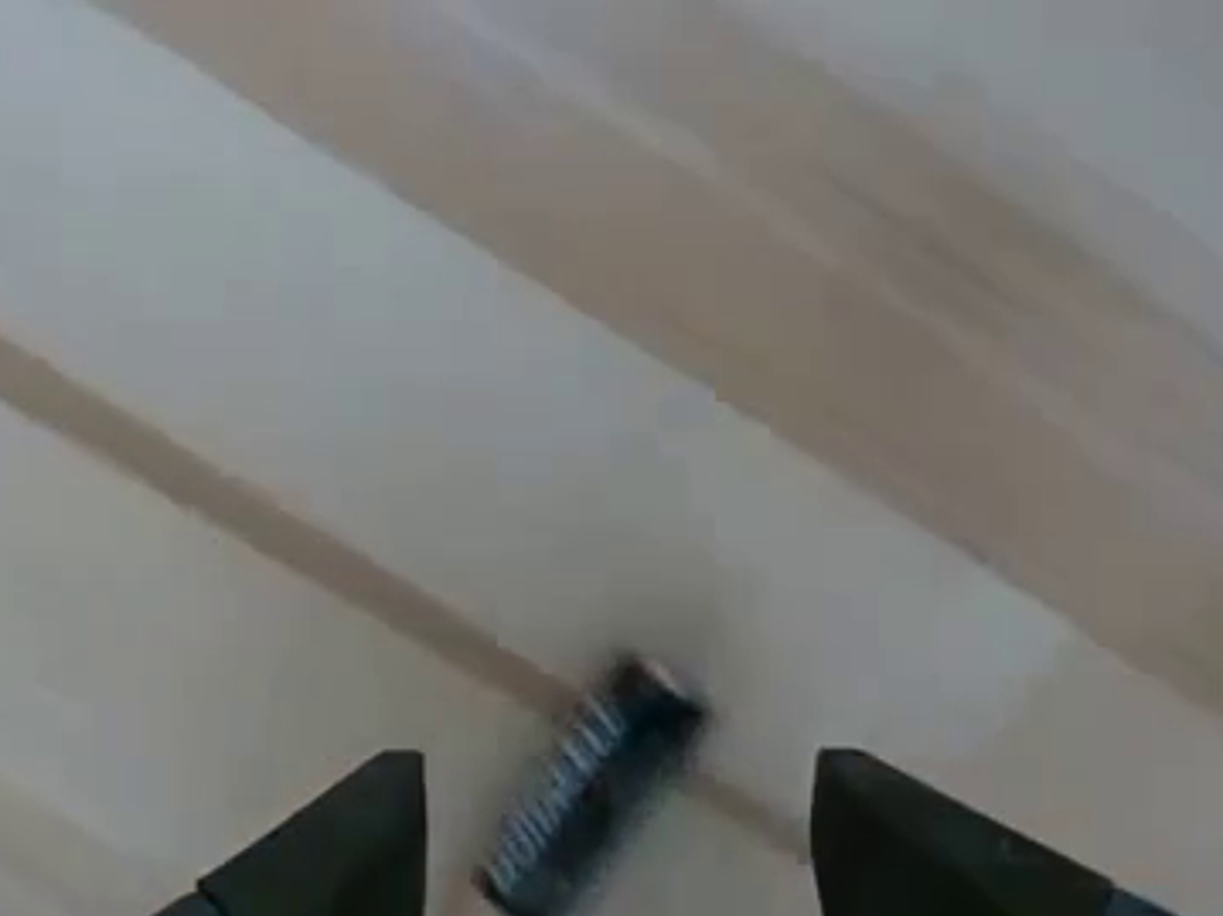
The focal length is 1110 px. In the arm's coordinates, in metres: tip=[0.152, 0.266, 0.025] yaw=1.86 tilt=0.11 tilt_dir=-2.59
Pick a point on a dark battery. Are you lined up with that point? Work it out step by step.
Dark battery: pixel (621, 754)
Where the gripper would land: (608, 726)
Gap right in the image ≈ 0.002 m
Gap up in the image ≈ -0.003 m
Image right, in the arm's axes = (cos(yaw), sin(yaw)) = (cos(1.86), sin(1.86)) = (-0.285, 0.958)
Image up, in the arm's axes = (-sin(yaw), cos(yaw)) = (-0.958, -0.285)
Move = gap right × image right + gap up × image up = 0.002 × (-0.285, 0.958) + (-0.003) × (-0.958, -0.285) = (0.002, 0.003) m
Goal = tip + move = (0.152, 0.266) + (0.002, 0.003) = (0.154, 0.269) m
Distance to move = √(0.002² + 0.003²) = 0.004 m
Lined up (within 0.02 m)? 0.004 < 0.02, so yes
